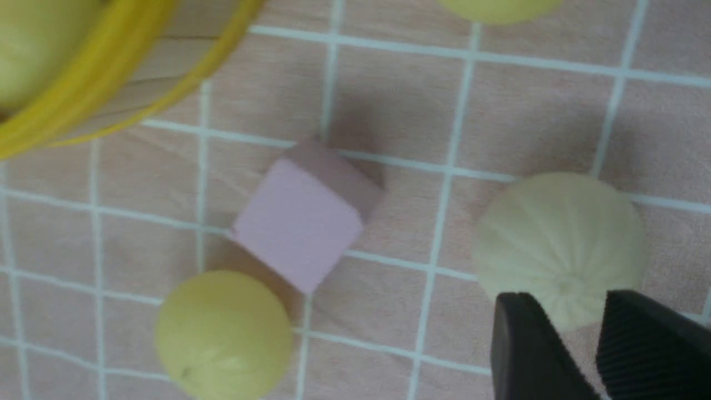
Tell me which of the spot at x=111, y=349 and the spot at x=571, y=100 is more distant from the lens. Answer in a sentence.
Between the spot at x=111, y=349 and the spot at x=571, y=100, the more distant from the lens is the spot at x=111, y=349.
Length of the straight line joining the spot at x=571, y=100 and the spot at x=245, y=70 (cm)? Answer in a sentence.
A string stretched from the spot at x=571, y=100 to the spot at x=245, y=70 would measure 11.4 cm.
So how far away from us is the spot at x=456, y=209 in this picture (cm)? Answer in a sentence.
Looking through the camera, the spot at x=456, y=209 is about 18.3 cm away.
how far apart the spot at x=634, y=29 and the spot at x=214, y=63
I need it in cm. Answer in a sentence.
The direct distance between the spot at x=634, y=29 and the spot at x=214, y=63 works out to 13.8 cm.
